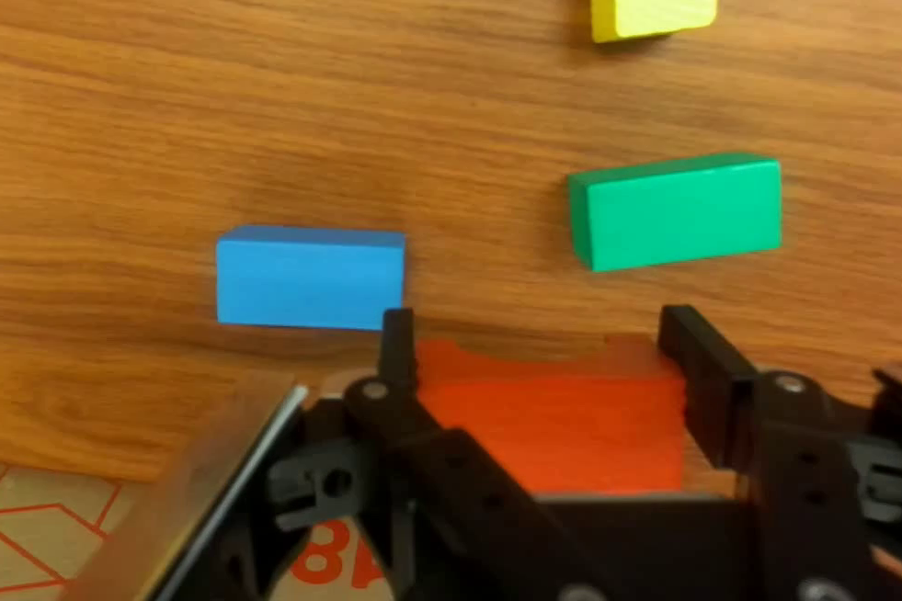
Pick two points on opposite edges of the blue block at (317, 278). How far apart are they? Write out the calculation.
Real size ≈ 6.0 cm
Edge pixels: (216, 274), (403, 282)
Size in the image = √((403 − 216)² + (282 − 274)²) = 187 px
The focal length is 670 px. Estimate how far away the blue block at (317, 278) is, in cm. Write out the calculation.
Distance from the camera = focal length × real size / size in the image = 670 × 6.0 / 187 = 21.5 cm
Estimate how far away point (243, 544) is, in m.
0.09
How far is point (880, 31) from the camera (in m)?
0.23
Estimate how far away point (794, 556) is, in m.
0.07
